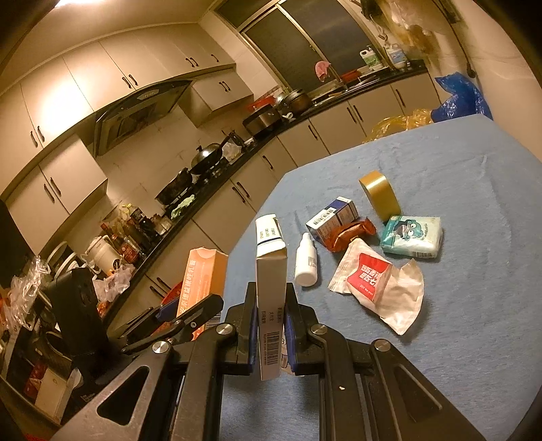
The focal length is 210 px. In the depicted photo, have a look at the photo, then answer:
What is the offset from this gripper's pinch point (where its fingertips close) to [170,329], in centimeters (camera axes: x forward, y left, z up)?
(1.0, 7.7, -3.9)

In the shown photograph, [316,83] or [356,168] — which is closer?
[356,168]

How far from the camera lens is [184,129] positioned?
1.653 meters

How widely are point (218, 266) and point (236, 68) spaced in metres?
2.522

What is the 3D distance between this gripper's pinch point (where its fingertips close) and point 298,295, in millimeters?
153

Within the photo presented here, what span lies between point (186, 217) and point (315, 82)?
6.134 ft

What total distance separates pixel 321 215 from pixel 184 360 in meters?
0.287

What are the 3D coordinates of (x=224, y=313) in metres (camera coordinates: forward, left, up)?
(0.327, 0.071, -0.135)

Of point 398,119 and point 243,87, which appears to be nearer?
point 398,119

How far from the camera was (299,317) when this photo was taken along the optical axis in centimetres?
8.8

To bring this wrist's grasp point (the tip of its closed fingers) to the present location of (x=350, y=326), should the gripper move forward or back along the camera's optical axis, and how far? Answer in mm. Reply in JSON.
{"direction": "forward", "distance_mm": 60}

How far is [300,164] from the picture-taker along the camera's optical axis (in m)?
1.845

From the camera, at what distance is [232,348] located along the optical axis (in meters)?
0.073

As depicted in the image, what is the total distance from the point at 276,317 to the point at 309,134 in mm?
1763

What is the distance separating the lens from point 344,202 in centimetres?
30.3

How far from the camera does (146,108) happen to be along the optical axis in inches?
43.22

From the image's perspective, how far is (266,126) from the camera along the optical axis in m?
1.662

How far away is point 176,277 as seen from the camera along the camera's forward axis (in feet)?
3.144

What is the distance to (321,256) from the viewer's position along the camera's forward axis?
29.9 cm

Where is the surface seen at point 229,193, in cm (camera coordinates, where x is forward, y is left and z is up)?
(127.6, 23.9, 25.7)

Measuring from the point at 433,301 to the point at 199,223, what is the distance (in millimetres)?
1101

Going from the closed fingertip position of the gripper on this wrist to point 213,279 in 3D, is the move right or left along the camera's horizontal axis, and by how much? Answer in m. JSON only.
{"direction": "left", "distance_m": 0.052}

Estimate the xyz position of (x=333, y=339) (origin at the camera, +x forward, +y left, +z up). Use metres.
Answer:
(0.072, -0.026, -0.042)

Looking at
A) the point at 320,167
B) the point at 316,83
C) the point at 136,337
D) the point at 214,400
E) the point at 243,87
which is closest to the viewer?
the point at 214,400

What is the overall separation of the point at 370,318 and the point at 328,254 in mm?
126

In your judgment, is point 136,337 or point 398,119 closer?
point 136,337

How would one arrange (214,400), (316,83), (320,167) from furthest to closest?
(316,83)
(320,167)
(214,400)
